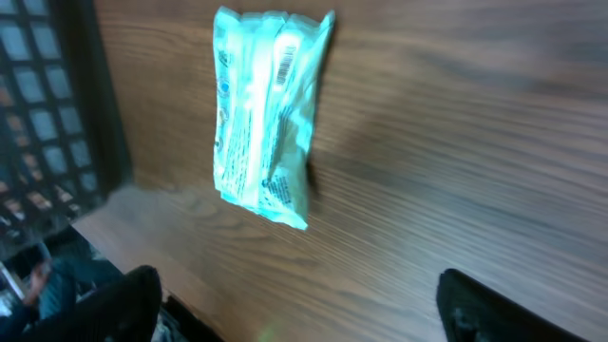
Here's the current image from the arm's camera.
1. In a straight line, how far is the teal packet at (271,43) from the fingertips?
12.8 cm
